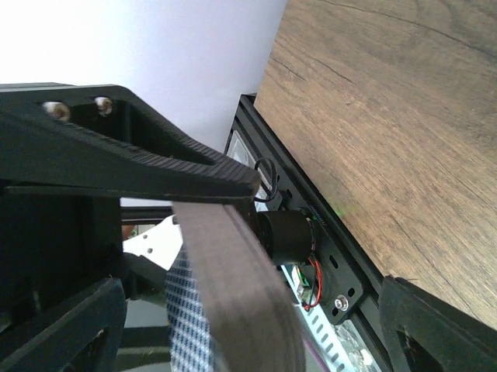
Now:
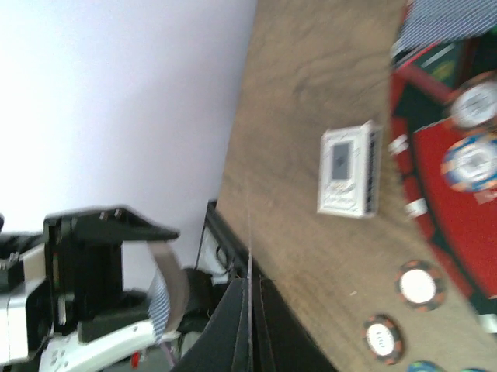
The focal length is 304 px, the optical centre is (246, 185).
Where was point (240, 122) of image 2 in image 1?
out of view
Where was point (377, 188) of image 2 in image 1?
out of view
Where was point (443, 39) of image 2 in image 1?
out of view
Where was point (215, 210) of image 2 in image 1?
[252, 107]
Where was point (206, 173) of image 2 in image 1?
[242, 54]
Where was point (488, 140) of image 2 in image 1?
out of view
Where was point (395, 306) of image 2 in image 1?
out of view
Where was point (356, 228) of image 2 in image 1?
out of view
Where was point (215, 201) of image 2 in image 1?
[253, 94]
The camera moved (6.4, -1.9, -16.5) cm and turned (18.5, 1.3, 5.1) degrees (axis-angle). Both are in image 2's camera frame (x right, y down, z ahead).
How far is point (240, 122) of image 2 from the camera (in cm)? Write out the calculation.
Same point in image 1: out of view, so can't triangulate
Estimated depth ≈ 60.2 cm
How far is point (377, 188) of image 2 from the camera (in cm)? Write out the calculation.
Same point in image 1: out of view, so can't triangulate
Estimated depth ≈ 29.6 cm
